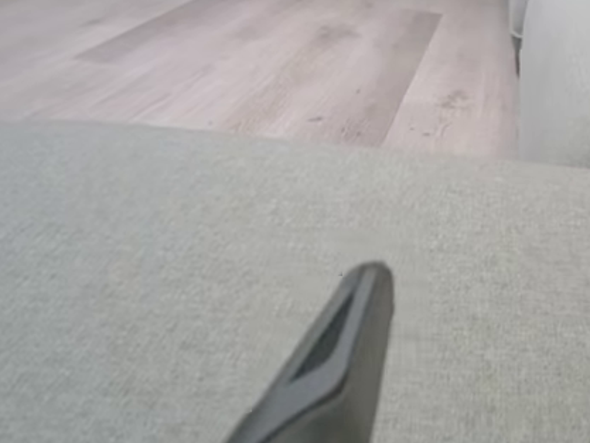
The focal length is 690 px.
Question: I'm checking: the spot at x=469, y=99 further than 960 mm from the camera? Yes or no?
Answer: yes

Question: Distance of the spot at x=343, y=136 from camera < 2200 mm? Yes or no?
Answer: yes

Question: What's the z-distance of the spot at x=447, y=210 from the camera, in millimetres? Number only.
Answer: 345

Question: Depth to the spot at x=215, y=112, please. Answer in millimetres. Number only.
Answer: 1485

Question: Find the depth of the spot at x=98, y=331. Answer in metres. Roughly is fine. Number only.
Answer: 0.28

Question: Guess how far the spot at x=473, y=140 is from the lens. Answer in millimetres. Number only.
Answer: 1370

